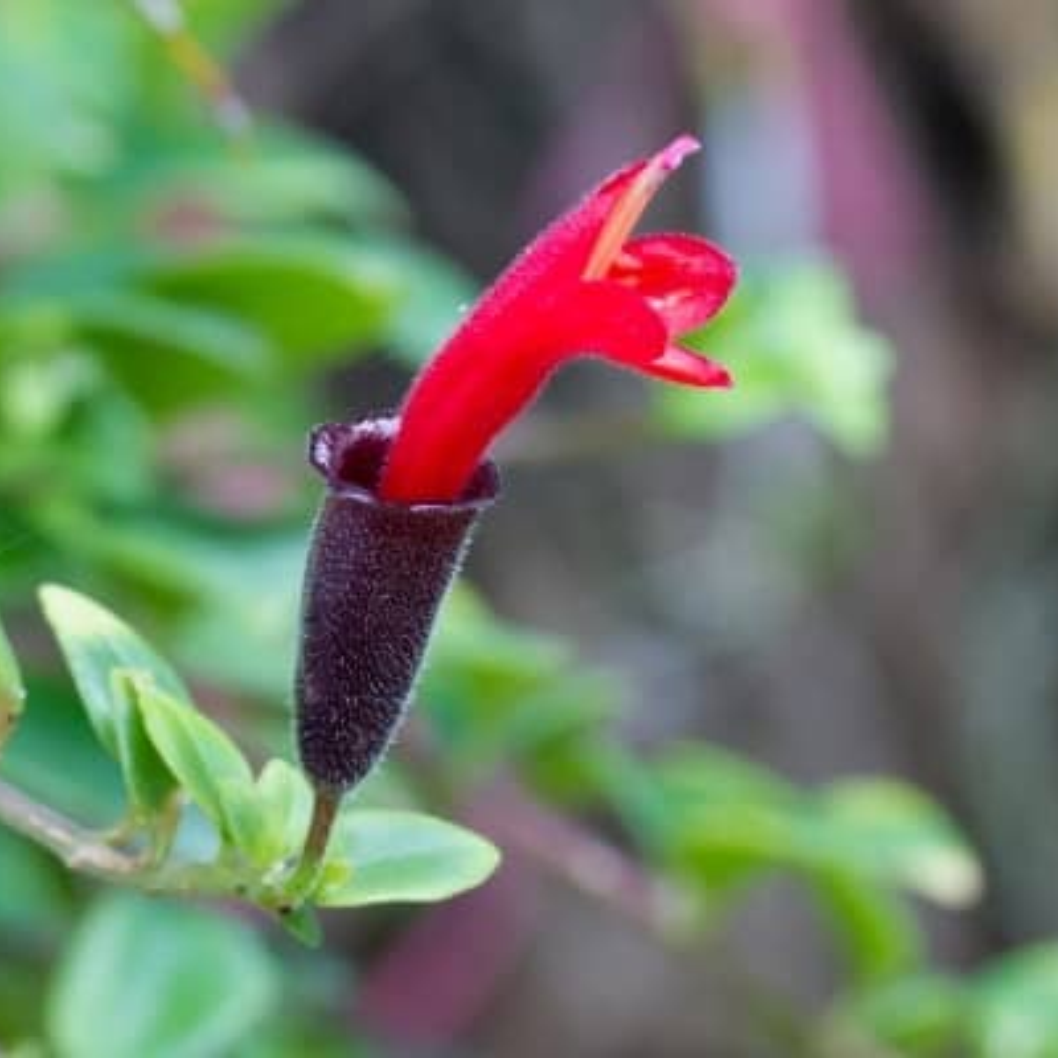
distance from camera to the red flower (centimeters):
21
